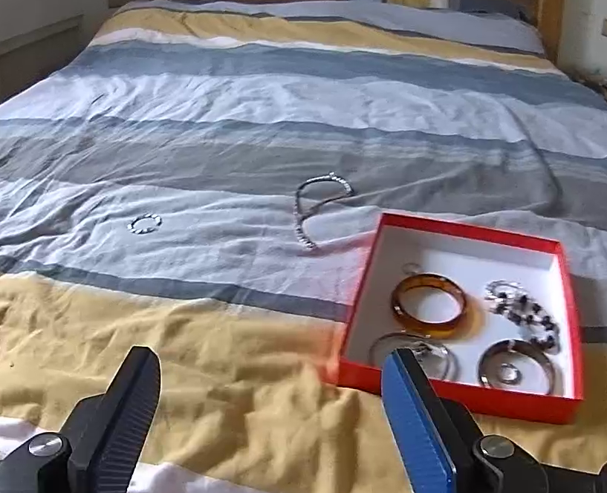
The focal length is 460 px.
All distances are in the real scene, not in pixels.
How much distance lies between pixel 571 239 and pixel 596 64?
180.8 cm

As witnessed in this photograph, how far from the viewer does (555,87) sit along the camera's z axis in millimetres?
1106

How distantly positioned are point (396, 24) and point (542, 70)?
0.555 metres

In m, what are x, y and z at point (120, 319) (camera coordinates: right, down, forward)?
(-0.170, 0.069, 0.400)

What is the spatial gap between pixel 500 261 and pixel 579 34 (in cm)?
186.0

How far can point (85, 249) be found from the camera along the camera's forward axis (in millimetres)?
489

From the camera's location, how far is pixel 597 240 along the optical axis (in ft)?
1.654

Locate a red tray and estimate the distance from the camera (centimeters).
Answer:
[358,304], 41.1 centimeters

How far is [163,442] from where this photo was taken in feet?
0.980

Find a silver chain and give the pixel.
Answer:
(313, 208)

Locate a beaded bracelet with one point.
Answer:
(521, 304)

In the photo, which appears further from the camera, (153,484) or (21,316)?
(21,316)

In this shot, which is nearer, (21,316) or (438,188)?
(21,316)

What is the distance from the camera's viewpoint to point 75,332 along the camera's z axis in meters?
0.380

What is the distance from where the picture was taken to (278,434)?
1.023ft

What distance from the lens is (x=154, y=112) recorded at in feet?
2.801

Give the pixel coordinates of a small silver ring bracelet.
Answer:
(144, 223)

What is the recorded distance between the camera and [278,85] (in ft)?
3.264

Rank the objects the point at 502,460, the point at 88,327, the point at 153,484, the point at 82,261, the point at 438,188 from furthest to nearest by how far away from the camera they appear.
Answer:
the point at 438,188 → the point at 82,261 → the point at 88,327 → the point at 153,484 → the point at 502,460

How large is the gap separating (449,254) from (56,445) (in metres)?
0.471

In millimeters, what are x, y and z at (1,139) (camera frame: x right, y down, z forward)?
(-610, -218, 765)

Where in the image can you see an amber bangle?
(430, 302)
